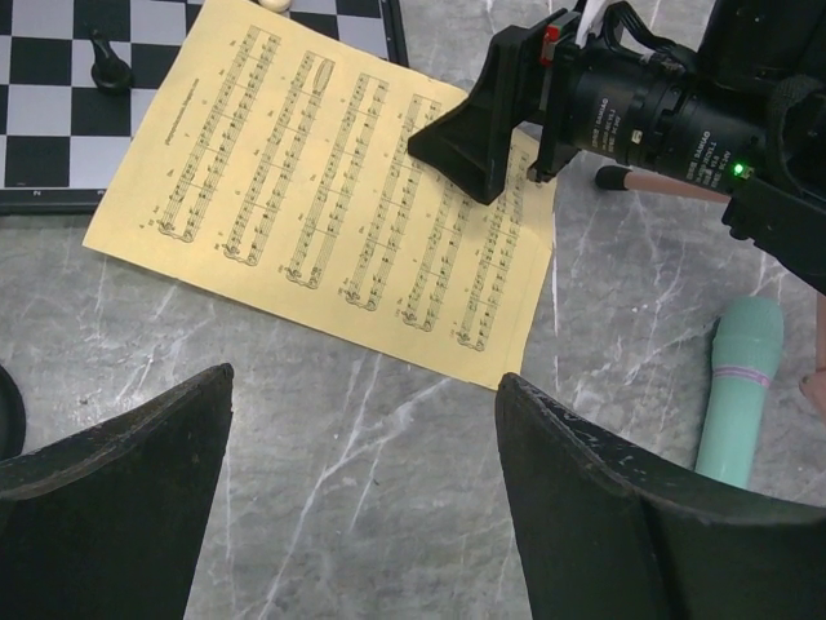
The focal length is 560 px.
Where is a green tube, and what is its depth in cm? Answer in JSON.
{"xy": [746, 355], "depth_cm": 40.6}
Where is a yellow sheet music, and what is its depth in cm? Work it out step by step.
Location: (271, 200)
Opposite edges: (145, 116), (547, 260)
Size in the image = sqrt((547 - 145)^2 + (260 - 116)^2) = 427 px
Real size: about 29.4 cm
Distance = focal length * real size / size in the image = 560 * 29.4 / 427 = 38.6 cm
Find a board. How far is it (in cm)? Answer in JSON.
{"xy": [20, 136], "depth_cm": 33.8}
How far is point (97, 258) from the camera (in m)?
0.350
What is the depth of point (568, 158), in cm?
35.5
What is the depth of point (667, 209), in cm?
47.0
